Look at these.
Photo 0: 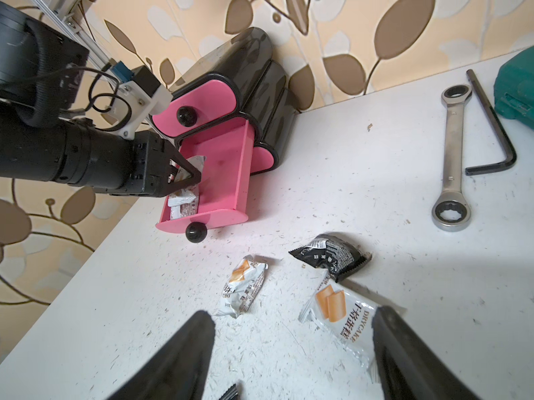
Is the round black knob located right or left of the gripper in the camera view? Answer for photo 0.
Left
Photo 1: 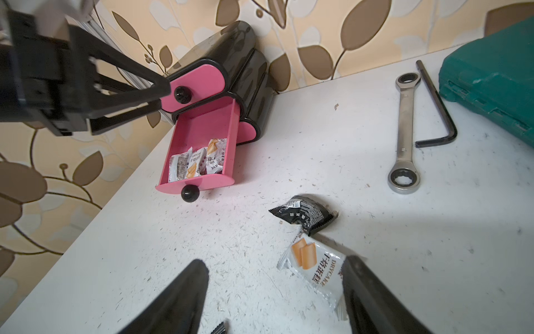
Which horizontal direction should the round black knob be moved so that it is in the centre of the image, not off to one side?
Right
